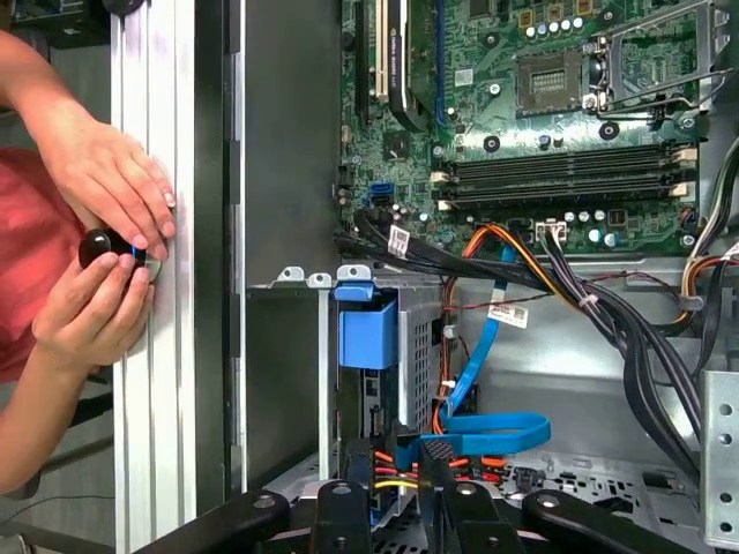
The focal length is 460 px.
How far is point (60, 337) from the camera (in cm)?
43.2
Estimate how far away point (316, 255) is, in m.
0.333
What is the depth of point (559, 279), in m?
0.262
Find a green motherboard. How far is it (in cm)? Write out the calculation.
Pixel: (529, 115)
Edges: (342, 128), (701, 128)
Size in pixels = 701 - 342 = 359 px
Actual size ≈ 24.5 cm
Distance from the camera = focal length * actual size / size in pixels = 460 * 24.5 / 359 = 31.4 cm
